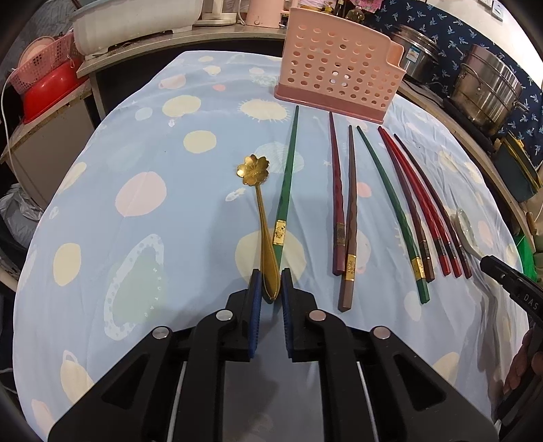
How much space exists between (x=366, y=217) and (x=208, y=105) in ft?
0.75

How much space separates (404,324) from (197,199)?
18.7cm

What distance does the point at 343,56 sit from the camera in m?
0.21

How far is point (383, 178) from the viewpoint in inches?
8.15

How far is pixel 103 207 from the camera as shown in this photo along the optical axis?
0.13 m

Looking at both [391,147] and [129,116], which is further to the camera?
[391,147]

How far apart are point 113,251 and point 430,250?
27.5 centimetres

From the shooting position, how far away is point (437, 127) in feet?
1.18

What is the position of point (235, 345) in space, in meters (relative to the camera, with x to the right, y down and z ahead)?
(-0.012, 0.043, 0.063)

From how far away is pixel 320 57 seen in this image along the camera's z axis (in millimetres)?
216

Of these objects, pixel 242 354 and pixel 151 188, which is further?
pixel 151 188

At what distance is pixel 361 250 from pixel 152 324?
6.08 inches

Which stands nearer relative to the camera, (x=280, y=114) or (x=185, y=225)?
(x=185, y=225)

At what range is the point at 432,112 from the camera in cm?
42.4

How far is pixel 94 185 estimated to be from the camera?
143 mm

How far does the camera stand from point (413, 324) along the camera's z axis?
4.79 inches

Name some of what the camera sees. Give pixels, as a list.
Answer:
- red basin (49,91)

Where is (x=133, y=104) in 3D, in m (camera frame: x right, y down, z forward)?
(-0.198, -0.167, 0.219)
